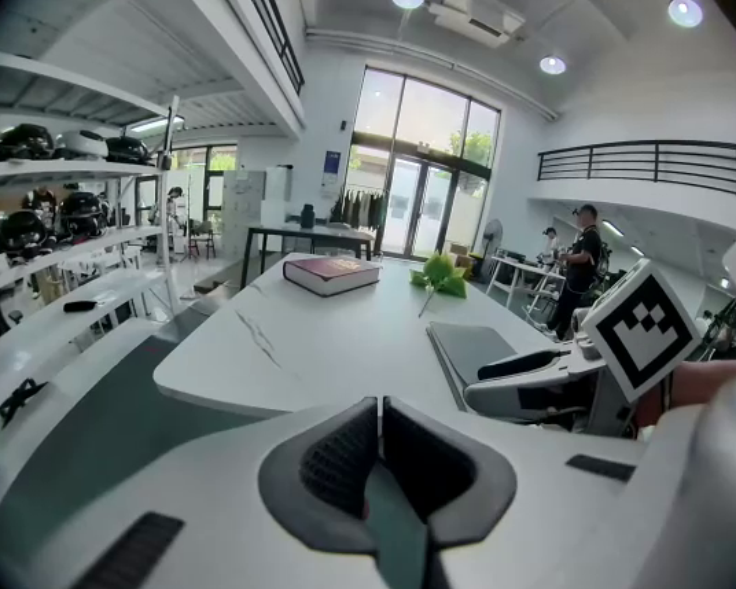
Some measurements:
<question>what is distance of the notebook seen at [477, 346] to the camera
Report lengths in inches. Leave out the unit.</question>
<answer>12.8</answer>
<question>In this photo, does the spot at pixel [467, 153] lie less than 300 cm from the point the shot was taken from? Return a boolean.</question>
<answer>False</answer>
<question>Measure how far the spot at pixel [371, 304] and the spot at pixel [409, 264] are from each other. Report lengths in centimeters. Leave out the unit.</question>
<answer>445.2</answer>
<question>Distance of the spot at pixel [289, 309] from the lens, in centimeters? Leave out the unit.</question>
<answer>37.3</answer>
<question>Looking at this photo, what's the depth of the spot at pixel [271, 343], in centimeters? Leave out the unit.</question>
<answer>27.3</answer>
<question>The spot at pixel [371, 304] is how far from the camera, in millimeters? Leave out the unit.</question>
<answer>453</answer>
